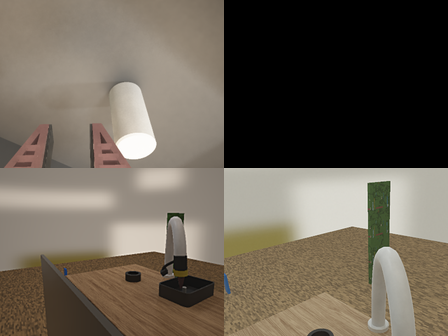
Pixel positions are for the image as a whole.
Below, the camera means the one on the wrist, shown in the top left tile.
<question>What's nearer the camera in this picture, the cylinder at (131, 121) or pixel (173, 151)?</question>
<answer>The cylinder at (131, 121)</answer>
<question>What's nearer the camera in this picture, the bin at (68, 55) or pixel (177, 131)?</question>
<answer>The bin at (68, 55)</answer>
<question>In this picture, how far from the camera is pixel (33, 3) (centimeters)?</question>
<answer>11.1 cm</answer>
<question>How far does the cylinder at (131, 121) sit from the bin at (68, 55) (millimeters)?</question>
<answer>50 mm</answer>
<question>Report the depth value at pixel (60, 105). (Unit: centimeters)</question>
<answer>15.4 cm</answer>
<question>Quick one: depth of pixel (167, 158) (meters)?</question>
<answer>0.199 m</answer>
